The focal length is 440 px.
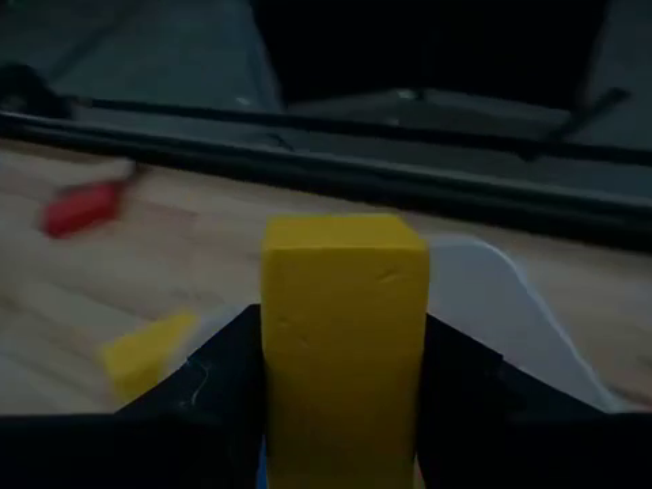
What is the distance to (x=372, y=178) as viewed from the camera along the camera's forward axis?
1.012ft

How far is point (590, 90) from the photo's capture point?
1.629m

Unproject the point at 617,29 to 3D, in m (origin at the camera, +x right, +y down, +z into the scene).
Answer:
(1.145, -0.850, 1.824)

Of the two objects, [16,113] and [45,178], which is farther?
[16,113]

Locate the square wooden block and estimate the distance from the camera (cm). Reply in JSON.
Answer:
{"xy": [342, 326], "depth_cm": 7.9}

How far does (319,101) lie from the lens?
182.3 cm

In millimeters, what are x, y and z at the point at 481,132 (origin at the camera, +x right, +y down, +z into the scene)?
(540, -391, 1584)

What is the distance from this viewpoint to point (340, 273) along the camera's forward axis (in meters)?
0.077

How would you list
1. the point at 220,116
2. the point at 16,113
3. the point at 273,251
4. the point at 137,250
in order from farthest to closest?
the point at 220,116 > the point at 16,113 > the point at 137,250 > the point at 273,251

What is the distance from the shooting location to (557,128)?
5.006 ft

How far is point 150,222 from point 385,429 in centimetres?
30.5

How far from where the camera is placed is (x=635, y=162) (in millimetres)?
1399

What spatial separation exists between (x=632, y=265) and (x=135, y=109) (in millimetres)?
2316

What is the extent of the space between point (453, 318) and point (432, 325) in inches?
3.75

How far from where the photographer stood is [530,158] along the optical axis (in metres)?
1.476

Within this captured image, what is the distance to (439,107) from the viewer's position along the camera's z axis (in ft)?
5.611

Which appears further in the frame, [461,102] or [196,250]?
[461,102]

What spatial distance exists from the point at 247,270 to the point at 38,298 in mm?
165
